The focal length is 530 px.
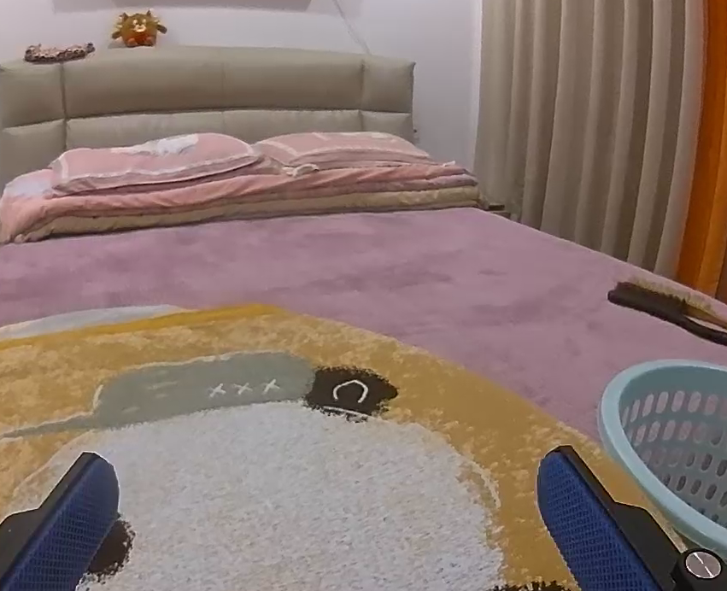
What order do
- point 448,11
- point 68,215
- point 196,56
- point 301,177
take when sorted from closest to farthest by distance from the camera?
point 68,215, point 301,177, point 196,56, point 448,11

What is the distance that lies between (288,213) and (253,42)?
1.059m

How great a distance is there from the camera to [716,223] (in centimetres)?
156.4

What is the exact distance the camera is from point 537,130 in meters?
2.297

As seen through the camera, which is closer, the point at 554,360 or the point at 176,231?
the point at 554,360

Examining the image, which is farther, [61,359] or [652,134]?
[652,134]

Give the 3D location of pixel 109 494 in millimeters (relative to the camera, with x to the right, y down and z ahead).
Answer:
(-54, 43, 98)

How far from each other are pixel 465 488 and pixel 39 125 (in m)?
2.088

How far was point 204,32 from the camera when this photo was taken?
6.695 feet

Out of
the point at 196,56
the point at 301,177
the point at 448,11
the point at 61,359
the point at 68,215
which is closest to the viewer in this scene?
the point at 61,359

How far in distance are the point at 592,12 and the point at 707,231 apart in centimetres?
105.5

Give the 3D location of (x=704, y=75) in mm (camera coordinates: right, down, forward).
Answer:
(1262, -809, 1510)

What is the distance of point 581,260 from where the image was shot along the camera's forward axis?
1387mm

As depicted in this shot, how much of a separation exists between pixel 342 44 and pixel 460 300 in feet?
6.033

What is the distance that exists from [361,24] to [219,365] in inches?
96.97

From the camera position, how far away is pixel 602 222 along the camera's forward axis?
208.1 centimetres

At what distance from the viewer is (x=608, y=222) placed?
2.001m

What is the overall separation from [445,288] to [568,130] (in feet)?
4.814

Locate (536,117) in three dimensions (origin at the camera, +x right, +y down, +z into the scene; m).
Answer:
(0.820, -0.834, 2.278)

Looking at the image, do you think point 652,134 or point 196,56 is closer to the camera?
point 652,134

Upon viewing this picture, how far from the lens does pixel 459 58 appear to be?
264.5 cm

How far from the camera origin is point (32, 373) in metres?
0.298

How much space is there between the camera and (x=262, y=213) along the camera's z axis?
5.254ft
